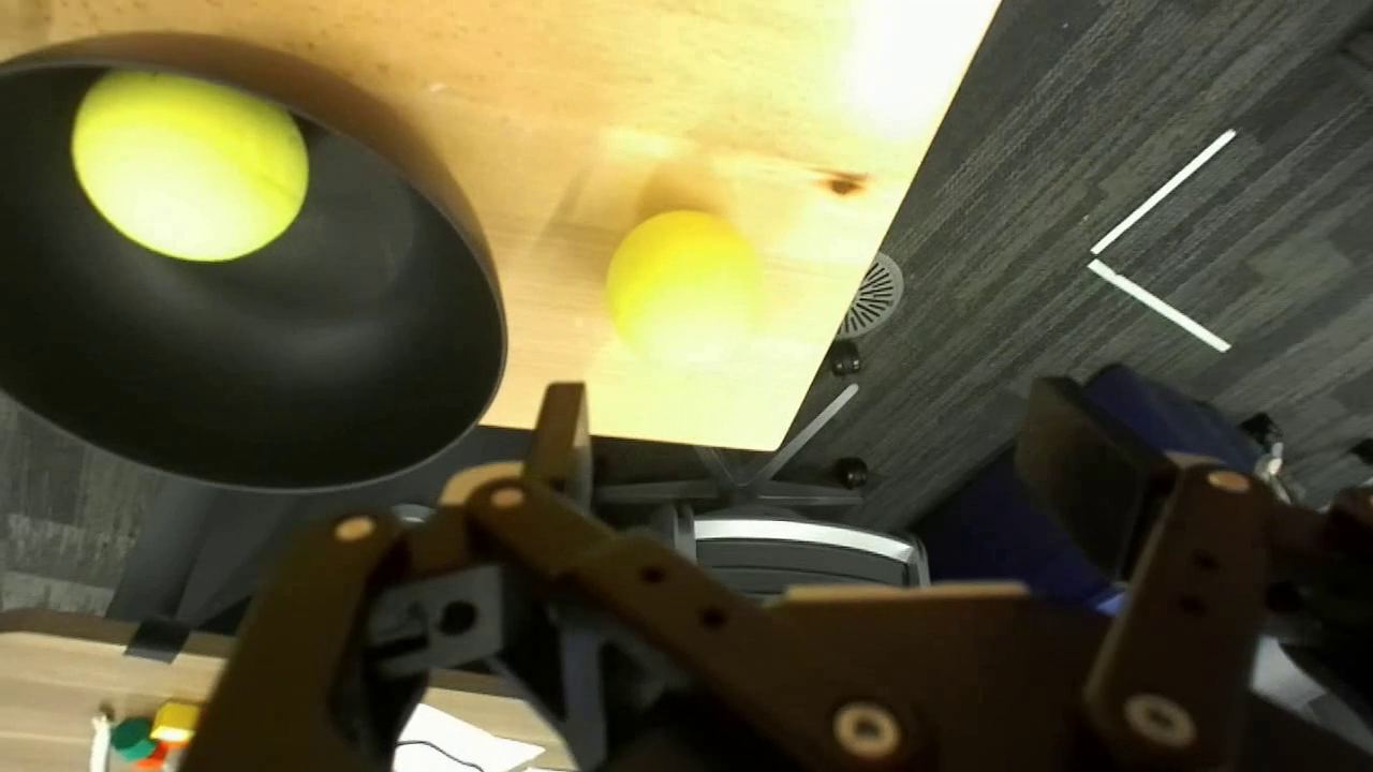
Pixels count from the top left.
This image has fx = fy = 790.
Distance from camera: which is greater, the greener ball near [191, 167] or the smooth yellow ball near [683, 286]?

smooth yellow ball

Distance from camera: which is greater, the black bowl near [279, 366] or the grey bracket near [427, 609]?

black bowl

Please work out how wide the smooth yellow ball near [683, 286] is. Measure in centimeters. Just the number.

6.1

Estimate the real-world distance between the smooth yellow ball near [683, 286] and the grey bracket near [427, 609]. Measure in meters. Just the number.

0.205

